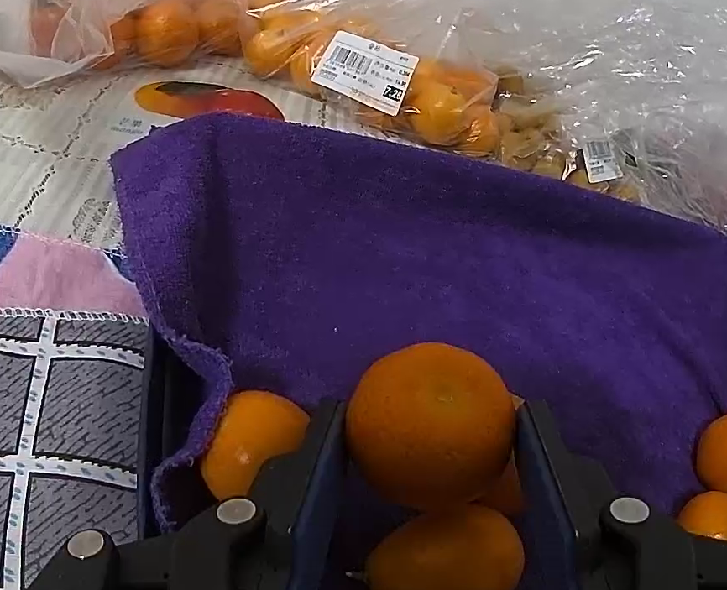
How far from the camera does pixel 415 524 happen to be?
12.0cm

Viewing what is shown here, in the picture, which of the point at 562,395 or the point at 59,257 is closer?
the point at 59,257

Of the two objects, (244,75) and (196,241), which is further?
(244,75)

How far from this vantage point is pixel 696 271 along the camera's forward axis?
0.275 metres

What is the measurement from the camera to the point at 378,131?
28.6 cm

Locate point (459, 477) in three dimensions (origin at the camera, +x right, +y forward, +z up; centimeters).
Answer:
(2.0, 10.6, -4.0)

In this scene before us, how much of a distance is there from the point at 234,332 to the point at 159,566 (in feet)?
0.320

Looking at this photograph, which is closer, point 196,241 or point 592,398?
point 196,241

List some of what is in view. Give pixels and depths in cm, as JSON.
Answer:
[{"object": "oval orange fruit", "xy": [445, 560], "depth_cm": 11.2}, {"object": "purple towel", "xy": [441, 253], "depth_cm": 22.4}]

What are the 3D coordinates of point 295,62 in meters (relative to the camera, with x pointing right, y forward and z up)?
(-0.044, 0.284, 0.137)

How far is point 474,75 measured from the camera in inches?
11.49

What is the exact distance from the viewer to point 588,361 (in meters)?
0.210

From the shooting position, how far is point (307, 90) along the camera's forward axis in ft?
0.944

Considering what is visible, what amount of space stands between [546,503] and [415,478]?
0.032 m

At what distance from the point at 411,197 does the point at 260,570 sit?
17.7 centimetres

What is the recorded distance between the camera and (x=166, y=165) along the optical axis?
165 millimetres

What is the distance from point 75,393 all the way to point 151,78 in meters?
0.194

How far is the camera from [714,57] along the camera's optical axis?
24.8 centimetres
